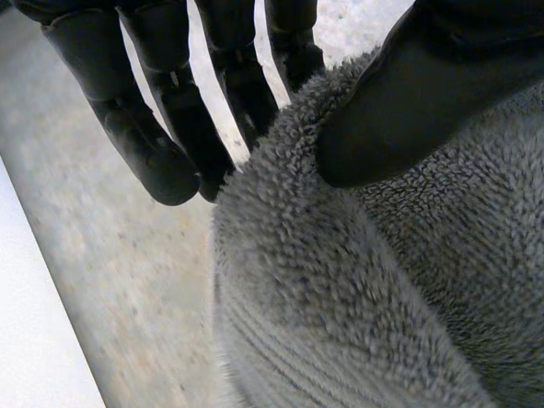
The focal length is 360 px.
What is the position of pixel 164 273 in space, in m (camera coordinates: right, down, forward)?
(-0.186, 0.120, 0.626)

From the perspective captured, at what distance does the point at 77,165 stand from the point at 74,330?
0.326m

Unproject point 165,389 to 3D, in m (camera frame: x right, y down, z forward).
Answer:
(-0.167, 0.289, 0.561)

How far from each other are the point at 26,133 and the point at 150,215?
1.284ft

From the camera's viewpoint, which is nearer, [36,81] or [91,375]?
[91,375]

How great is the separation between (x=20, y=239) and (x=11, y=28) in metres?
0.597

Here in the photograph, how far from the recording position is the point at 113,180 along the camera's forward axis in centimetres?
71.6

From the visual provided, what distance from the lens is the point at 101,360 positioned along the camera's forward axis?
604 mm

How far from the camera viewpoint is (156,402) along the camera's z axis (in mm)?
557

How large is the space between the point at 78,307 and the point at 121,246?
0.426 ft

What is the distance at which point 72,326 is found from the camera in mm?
638

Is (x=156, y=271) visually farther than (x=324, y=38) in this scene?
No

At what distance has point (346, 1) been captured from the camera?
2.876ft

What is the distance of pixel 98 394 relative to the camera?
0.586 meters

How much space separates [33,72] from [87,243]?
473 millimetres

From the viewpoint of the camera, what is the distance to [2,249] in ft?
2.024

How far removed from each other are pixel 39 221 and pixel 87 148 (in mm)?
174

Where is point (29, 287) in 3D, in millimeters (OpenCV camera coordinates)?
(-415, 144, 618)

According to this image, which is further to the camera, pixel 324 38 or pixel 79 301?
pixel 324 38

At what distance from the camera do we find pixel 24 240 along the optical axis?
2.226 feet

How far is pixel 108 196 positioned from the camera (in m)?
0.706
